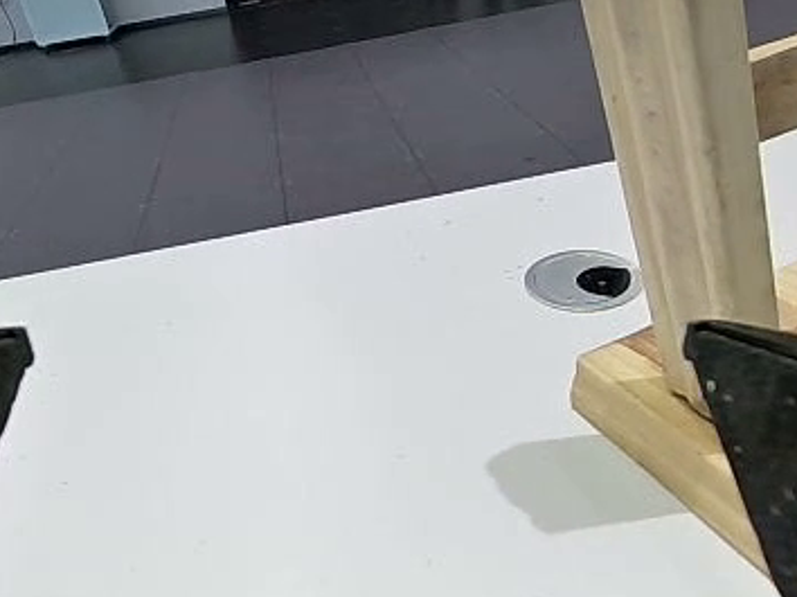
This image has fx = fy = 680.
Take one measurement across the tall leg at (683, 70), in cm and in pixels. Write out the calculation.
Physical size ≈ 3.9 cm
Edge pixels: (601, 85), (745, 60)
Size in pixels = √((745 - 601)² + (85 - 60)²) = 146 px
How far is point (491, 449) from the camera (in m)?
0.278
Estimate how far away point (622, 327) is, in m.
0.339
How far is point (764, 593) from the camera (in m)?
0.210
